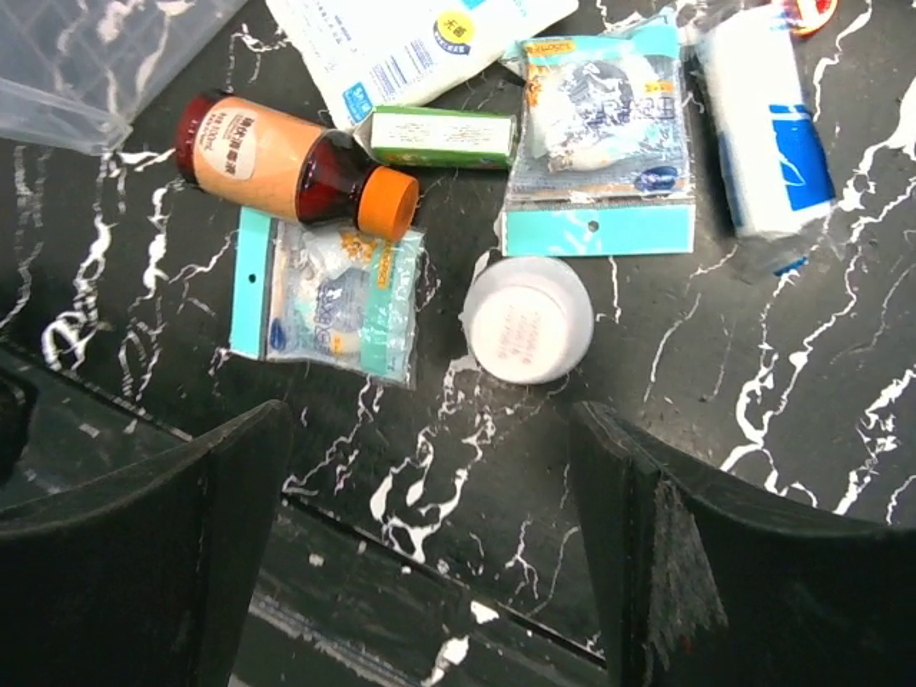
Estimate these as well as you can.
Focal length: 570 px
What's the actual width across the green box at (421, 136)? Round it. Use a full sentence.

Side to side, the width of the green box at (421, 136) is about 0.02 m.

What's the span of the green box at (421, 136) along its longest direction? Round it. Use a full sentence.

Judging from the image, the green box at (421, 136) is about 0.06 m long.

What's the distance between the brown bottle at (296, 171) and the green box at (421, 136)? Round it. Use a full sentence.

Measured point to point, the brown bottle at (296, 171) and the green box at (421, 136) are 0.05 m apart.

